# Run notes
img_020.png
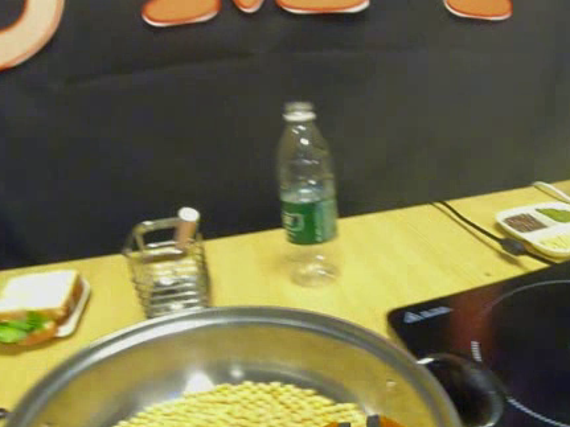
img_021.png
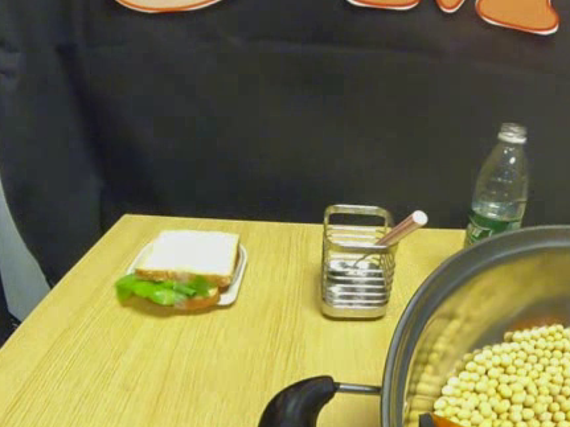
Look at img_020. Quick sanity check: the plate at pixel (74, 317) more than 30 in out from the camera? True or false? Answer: False
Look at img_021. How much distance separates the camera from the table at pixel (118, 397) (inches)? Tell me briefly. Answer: Estimated at 12.8 in.
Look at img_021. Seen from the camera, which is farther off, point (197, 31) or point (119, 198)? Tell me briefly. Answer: Point (119, 198) is more distant.
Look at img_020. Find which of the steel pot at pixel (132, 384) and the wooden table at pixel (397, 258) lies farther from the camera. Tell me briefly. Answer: Probably the wooden table.
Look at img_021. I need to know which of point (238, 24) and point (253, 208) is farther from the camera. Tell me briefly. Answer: Probably point (253, 208).
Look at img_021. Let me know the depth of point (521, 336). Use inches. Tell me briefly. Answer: About 8.5 in from the camera.
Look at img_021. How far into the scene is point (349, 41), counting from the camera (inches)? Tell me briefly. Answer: Point (349, 41) sits about 24.4 in away.
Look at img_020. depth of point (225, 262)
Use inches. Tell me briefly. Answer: About 22.6 in.
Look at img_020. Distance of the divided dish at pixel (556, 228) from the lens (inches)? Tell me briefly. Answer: Roughly 19.4 in.
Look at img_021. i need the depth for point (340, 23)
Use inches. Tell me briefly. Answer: 23.8 in.
